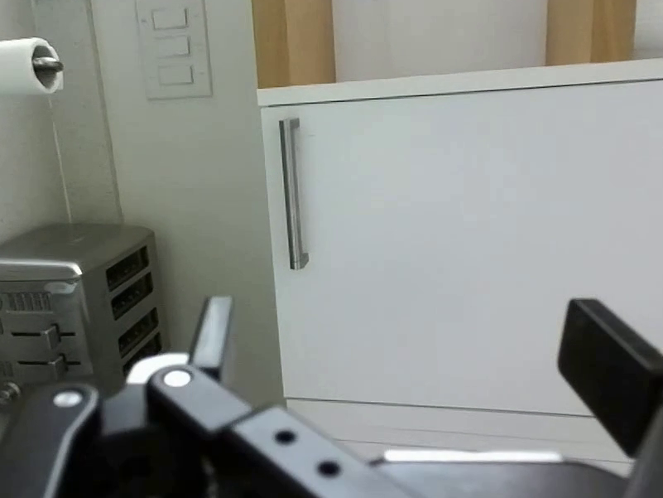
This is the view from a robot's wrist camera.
Input: Work out how far the toaster is from the camera's viewpoint. (Unit: centimetres)
Output: 83.1 centimetres
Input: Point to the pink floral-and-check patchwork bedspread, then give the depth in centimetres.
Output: no pink floral-and-check patchwork bedspread in this image
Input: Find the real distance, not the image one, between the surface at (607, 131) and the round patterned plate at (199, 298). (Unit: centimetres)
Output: no round patterned plate visible
Input: The surface at (52, 360) and the surface at (103, 60): distance? (Unit: centimetres)
Output: 48.9 centimetres
Input: How much distance separates the camera from the bar handle? (Unit: centimetres)
Output: 67.5 centimetres
